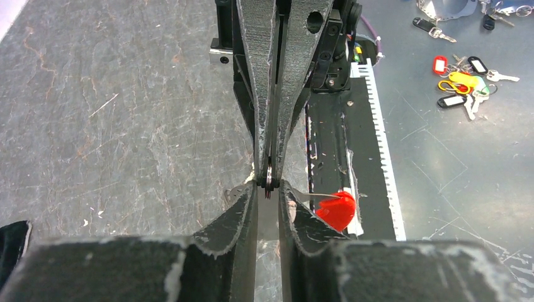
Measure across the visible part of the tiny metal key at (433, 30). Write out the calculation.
Physical span ~ 8.9 cm
Endpoints: (414, 18), (450, 42)
Span in pixels = sqrt((450 - 414)**2 + (42 - 18)**2) = 43 px
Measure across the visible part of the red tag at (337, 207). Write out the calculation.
Physical span ~ 2.1 cm
Endpoints: (326, 199), (352, 219)
Span in pixels = sqrt((352 - 326)**2 + (219 - 199)**2) = 33 px
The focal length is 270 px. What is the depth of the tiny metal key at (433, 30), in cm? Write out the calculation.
Distance = focal length * physical span / span in pixels = 270 * 8.9 / 43 = 55.9 cm
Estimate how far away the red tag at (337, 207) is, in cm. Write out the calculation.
Distance = focal length * physical span / span in pixels = 270 * 2.1 / 33 = 17.2 cm
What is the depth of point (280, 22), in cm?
12.8
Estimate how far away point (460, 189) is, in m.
0.404
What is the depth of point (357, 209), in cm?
40.1
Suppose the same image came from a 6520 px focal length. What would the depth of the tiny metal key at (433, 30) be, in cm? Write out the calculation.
Distance = focal length * physical span / span in pixels = 6520 * 8.9 / 43 = 1349.5 cm
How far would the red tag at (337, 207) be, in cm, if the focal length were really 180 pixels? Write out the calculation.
Distance = focal length * physical span / span in pixels = 180 * 2.1 / 33 = 11.5 cm
